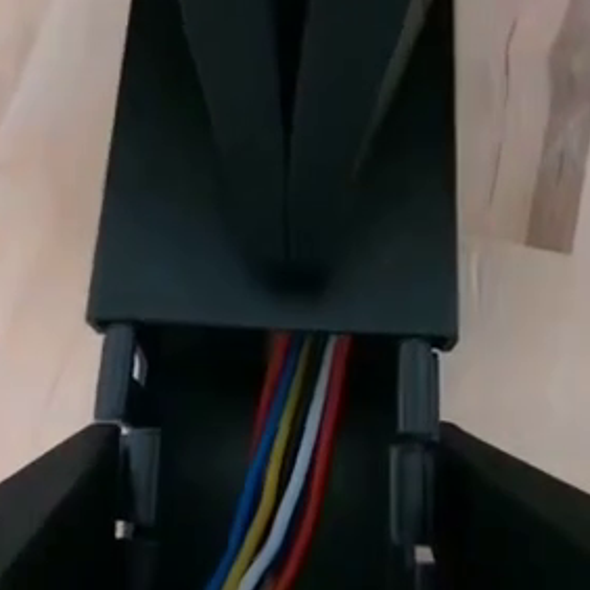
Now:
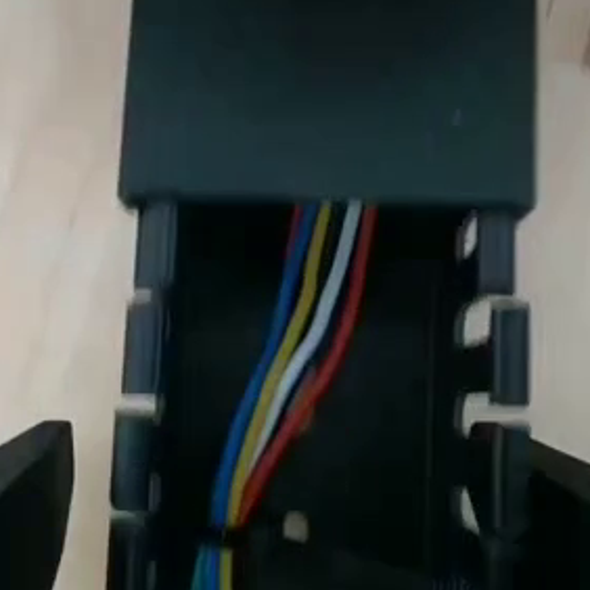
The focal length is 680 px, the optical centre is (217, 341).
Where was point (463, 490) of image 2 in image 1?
on the gripper
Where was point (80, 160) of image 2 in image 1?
[64, 331]
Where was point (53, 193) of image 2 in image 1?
[37, 362]
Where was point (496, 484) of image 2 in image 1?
on the gripper
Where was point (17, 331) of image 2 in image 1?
out of view
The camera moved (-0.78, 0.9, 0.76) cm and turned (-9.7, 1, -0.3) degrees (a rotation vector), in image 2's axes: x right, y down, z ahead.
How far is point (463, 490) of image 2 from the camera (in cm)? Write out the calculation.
Same point in image 1: it moves with the camera, so can't triangulate
Depth by eye ~ 9.7 cm
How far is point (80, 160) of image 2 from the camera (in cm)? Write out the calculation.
Same point in image 1: (64, 331)
Lens distortion: small
Without the rotation = (64, 331) rotated by (9.7, -1, 0.3) degrees = (49, 213)
Shift in y = 213 - 160 = 53 px
Pixels from centre = 213 - 341 = -128 px
Depth = (focal length * move down - pixels from centre * move ahead) / shift = (680 * 0.9 - (-128) * 0.76) / 53 = (612 - (-97.28)) / 53 = 709.28 / 53 = 13.4 cm
